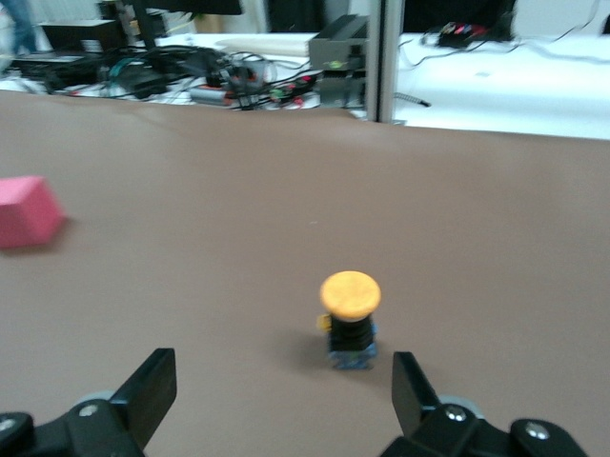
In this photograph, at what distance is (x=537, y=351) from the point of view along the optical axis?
280 millimetres

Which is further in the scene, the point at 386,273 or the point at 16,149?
the point at 16,149

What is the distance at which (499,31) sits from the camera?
1016 mm

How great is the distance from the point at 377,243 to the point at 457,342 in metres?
0.13

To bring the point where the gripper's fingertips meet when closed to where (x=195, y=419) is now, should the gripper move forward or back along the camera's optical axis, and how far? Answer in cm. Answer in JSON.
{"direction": "forward", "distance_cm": 9.4}

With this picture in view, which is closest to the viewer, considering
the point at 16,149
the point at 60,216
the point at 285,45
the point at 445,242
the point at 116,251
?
the point at 445,242

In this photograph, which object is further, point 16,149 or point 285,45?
point 285,45

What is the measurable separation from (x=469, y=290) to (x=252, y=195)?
282 millimetres

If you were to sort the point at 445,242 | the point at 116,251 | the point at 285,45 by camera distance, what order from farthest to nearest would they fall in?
the point at 285,45 > the point at 116,251 > the point at 445,242

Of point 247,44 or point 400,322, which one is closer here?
point 400,322

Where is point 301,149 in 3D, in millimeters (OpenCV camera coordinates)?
(-10, -129, 572)

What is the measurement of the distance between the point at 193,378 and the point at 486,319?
0.24 m

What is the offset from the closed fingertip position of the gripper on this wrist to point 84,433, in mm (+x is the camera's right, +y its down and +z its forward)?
(-46, -11, -71)

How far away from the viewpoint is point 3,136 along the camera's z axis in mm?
711

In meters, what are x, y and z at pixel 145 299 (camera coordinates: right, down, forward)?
(-0.155, 0.064, 0.352)

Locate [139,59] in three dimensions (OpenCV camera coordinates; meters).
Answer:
(-0.420, -0.432, 0.913)

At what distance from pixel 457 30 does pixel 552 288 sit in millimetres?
936

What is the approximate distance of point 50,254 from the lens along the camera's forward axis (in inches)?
16.20

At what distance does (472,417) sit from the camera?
0.10 meters

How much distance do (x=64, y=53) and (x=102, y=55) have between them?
11.4cm

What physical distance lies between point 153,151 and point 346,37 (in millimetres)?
393

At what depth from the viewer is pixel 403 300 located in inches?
12.94

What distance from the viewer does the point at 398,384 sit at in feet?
0.46

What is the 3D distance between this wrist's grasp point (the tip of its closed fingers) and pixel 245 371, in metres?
0.14

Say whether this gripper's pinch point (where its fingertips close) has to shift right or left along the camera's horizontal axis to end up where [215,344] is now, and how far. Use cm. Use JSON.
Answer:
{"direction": "left", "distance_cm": 6.6}

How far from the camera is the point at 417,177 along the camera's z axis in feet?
1.59

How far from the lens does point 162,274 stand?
376mm
